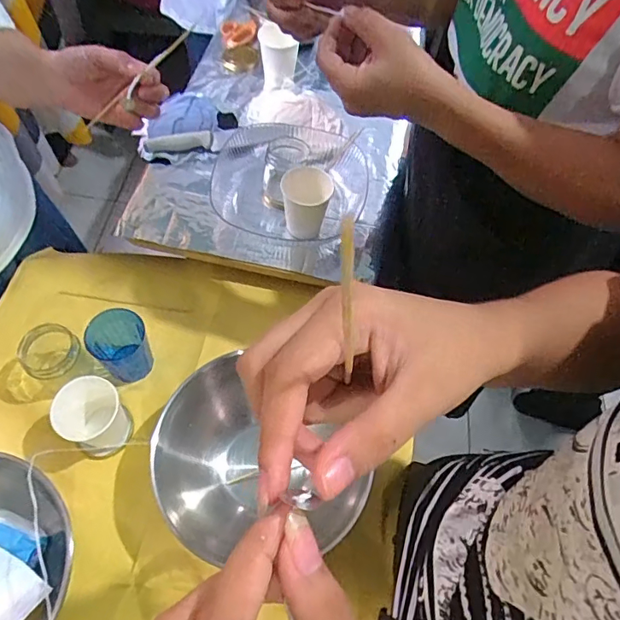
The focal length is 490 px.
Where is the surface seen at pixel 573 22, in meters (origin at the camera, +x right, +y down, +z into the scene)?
(0.221, -0.241, 0.412)

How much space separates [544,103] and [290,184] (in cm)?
33.8

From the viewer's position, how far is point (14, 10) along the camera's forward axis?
3.795ft

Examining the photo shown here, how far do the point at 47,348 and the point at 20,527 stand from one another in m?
0.228

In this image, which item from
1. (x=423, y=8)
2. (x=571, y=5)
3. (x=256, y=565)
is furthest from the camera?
(x=423, y=8)

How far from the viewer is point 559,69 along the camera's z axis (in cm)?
44.7

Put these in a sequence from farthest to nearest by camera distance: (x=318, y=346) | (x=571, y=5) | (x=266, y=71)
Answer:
1. (x=266, y=71)
2. (x=571, y=5)
3. (x=318, y=346)

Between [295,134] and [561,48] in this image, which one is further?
[295,134]

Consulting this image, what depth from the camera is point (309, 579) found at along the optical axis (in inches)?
5.86

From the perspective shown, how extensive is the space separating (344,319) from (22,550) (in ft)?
1.742

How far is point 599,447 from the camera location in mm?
221

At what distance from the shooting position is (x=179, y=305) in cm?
72.3

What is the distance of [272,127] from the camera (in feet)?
2.610

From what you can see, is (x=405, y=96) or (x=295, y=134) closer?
(x=405, y=96)

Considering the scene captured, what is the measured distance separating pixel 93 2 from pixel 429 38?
118.7 cm

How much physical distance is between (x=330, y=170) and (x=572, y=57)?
410 millimetres

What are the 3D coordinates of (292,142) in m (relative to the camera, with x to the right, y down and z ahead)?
(-0.027, -0.259, 0.760)

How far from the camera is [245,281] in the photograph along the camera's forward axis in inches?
29.30

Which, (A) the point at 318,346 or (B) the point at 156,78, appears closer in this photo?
(A) the point at 318,346

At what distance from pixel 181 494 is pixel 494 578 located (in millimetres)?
372

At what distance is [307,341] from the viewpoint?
18.2cm

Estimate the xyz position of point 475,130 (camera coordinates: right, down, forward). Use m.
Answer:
(0.145, -0.158, 0.432)

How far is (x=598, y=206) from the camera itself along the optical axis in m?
0.462
